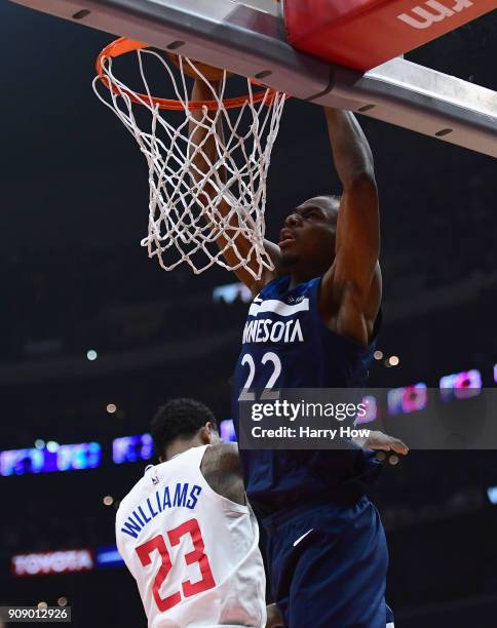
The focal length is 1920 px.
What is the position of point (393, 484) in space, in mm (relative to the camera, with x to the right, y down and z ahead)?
(870, 1024, 11482)

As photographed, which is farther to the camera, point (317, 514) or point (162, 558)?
point (162, 558)

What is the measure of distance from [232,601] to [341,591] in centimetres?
146

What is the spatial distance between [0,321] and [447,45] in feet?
12.7

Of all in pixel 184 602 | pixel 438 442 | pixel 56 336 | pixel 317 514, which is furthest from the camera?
pixel 56 336

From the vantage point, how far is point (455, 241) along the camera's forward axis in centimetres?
1174

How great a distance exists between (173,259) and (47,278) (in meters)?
0.89

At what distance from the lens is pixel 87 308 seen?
1325 centimetres

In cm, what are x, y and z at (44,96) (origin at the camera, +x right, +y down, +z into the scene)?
(-146, -156, 1377)

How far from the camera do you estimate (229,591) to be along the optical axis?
6163 millimetres

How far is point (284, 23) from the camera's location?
417 cm

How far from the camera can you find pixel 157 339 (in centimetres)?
1305

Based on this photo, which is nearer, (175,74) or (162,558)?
(162,558)

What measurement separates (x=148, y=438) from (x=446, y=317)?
2285 mm

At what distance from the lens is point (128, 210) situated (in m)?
13.6

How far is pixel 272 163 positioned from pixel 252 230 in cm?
721

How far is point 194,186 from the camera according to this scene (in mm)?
5781

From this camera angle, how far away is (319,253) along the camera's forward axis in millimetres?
5503

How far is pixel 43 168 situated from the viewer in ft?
44.9

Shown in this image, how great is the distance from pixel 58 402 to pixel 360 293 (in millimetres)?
8347

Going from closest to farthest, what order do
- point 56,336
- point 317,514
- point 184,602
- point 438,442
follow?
point 317,514 < point 184,602 < point 438,442 < point 56,336

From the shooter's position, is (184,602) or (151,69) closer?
(184,602)

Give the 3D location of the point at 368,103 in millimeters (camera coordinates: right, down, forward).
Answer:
(272, -480, 4360)
